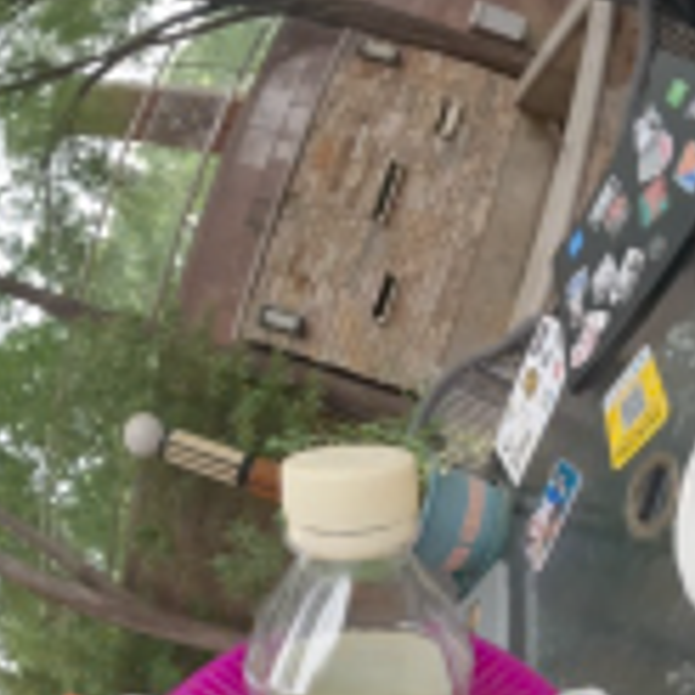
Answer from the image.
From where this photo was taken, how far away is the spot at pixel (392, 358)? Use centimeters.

I'd say 331.7cm.

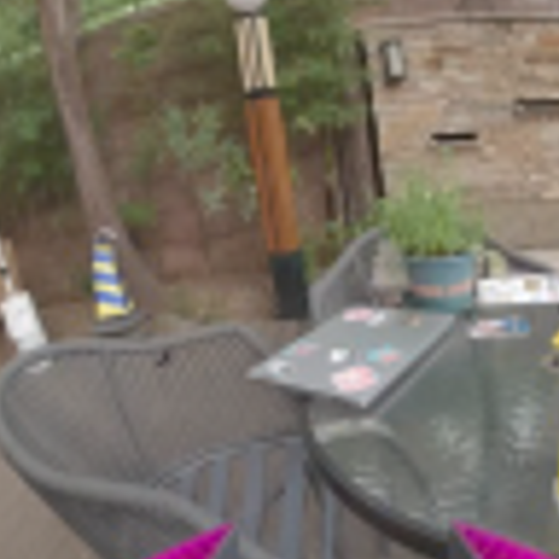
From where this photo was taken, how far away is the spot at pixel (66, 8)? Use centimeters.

I'd say 279.8cm.

